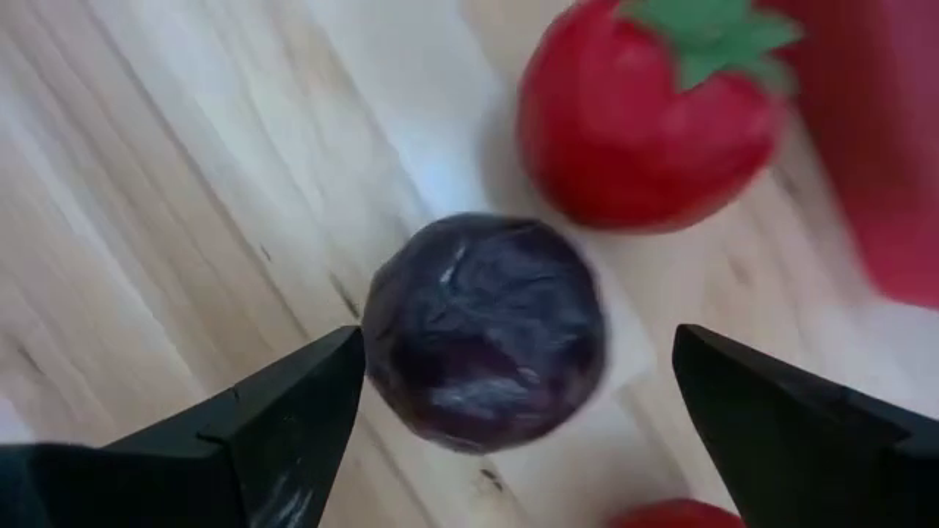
> To reach the red tomato at (643, 151) starting at the dark purple round cabbage, which would be the wrong way to move in the image, right or left?
Left
> If the dark purple round cabbage tows the red tomato at (643, 151) behind it, which way is the pair heading in the image, left or right?
Left
